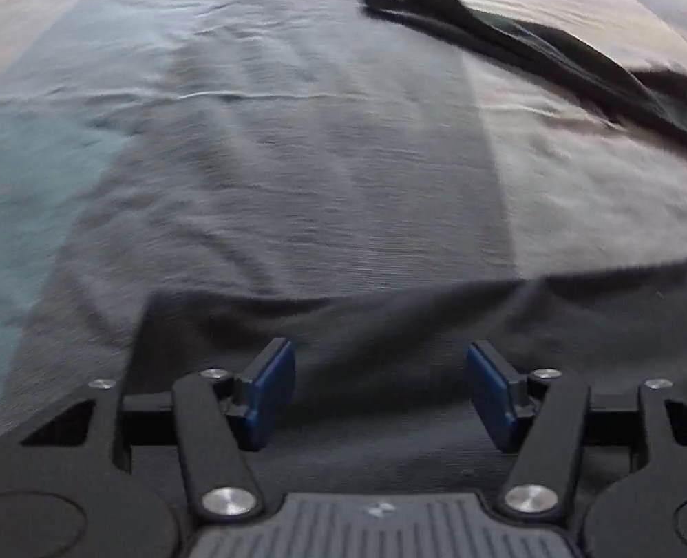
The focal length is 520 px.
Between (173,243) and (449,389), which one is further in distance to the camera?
(173,243)

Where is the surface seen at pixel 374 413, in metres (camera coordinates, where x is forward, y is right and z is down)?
(0.200, 0.012, 0.053)

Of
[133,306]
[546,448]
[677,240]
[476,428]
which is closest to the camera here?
[546,448]

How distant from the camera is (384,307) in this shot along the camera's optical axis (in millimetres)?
230

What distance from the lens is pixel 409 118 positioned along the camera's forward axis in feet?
1.095

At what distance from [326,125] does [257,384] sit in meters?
0.244

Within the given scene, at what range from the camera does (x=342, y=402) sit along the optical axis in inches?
7.93

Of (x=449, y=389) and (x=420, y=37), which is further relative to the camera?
(x=420, y=37)

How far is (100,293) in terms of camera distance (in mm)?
234

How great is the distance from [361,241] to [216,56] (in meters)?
0.232

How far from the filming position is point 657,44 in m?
0.498

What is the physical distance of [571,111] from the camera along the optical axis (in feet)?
1.180

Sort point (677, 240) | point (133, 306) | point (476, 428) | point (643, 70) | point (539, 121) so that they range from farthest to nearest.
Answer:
point (643, 70) → point (539, 121) → point (677, 240) → point (133, 306) → point (476, 428)

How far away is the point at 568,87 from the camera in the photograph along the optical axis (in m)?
0.386

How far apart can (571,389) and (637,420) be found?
17 millimetres

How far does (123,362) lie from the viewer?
212mm

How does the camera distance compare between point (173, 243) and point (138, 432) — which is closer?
point (138, 432)

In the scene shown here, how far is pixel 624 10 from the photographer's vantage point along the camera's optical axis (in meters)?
0.574

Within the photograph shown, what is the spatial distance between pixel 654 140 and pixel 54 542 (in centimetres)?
43.7

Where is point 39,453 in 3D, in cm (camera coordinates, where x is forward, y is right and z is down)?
(6.7, -4.8, 2.8)

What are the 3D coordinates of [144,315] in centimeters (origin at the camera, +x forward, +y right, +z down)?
(21.3, -8.6, 1.7)

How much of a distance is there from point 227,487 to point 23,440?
4.0 centimetres

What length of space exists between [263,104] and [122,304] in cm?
17.9
